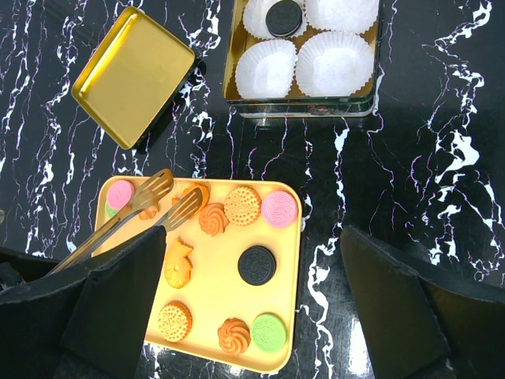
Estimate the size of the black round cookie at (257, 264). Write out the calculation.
Real size ~ 4.7 cm
Opposite edges: (239, 274), (273, 257)
Size in pixels = sqrt((273 - 239)**2 + (274 - 257)**2) = 38 px
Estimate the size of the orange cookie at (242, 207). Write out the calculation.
Real size ~ 4.7 cm
Opposite edges: (242, 186), (242, 225)
Size in pixels = 225 - 186 = 39 px
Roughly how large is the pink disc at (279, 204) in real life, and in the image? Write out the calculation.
Real size ~ 4.3 cm
Opposite edges: (279, 191), (279, 227)
Size in pixels = 227 - 191 = 36 px
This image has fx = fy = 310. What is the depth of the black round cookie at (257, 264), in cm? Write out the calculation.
Depth = focal length * real size / size in pixels = 310 * 4.7 / 38 = 38.3 cm
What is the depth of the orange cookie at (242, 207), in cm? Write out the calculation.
Depth = focal length * real size / size in pixels = 310 * 4.7 / 39 = 37.4 cm
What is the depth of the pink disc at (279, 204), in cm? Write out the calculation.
Depth = focal length * real size / size in pixels = 310 * 4.3 / 36 = 37.0 cm
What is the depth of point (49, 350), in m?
0.067
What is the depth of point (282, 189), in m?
0.373
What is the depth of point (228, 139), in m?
0.412
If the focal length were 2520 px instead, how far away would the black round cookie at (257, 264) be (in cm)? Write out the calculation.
Depth = focal length * real size / size in pixels = 2520 * 4.7 / 38 = 311.7 cm
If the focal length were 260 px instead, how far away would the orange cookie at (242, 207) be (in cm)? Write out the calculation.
Depth = focal length * real size / size in pixels = 260 * 4.7 / 39 = 31.3 cm
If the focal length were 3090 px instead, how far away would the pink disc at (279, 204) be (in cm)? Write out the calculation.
Depth = focal length * real size / size in pixels = 3090 * 4.3 / 36 = 369.1 cm
